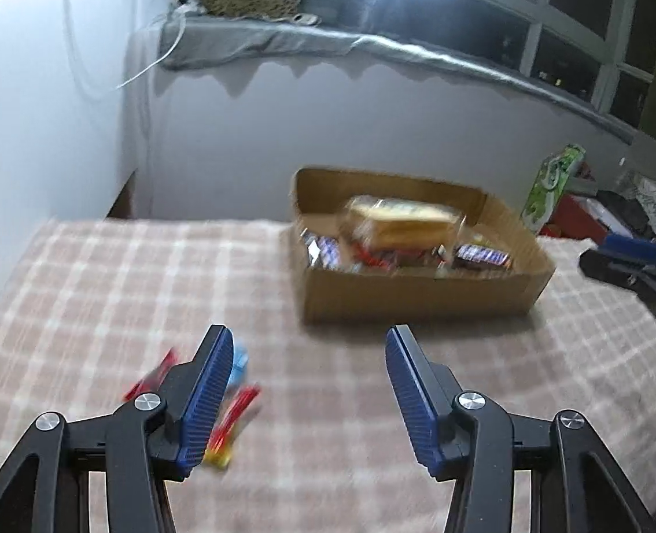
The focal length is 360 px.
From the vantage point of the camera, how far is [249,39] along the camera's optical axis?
573 millimetres

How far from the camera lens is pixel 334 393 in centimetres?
24.4

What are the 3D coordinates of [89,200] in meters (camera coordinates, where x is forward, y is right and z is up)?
(0.471, -0.382, 0.100)

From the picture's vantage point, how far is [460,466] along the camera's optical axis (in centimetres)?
6.6

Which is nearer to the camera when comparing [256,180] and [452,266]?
[452,266]

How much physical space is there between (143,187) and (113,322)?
1.957ft

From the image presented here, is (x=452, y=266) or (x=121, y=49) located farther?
(x=121, y=49)

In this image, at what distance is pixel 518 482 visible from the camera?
194mm

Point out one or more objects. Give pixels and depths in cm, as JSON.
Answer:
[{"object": "shallow cardboard box", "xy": [409, 299], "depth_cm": 28.2}]

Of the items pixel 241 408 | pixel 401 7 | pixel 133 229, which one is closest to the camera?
pixel 241 408

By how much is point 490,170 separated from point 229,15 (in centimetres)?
100.7

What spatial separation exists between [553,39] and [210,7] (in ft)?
5.475

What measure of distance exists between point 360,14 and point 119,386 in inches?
56.13

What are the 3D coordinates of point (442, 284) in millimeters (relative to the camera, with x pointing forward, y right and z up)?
(272, 91, -15)

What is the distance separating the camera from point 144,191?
743 millimetres

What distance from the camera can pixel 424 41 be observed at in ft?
4.168

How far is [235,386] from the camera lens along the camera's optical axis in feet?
0.745

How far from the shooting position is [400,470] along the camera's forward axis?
20.1 centimetres
